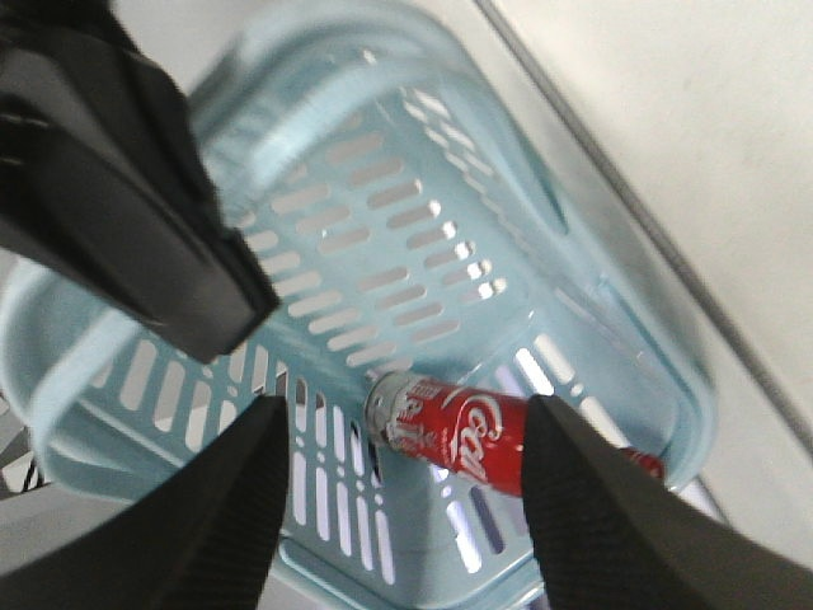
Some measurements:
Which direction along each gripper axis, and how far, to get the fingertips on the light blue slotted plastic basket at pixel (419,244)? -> right 1.0cm, down 5.2cm, forward 29.5cm
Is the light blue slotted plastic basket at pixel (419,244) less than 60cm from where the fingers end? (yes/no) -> yes
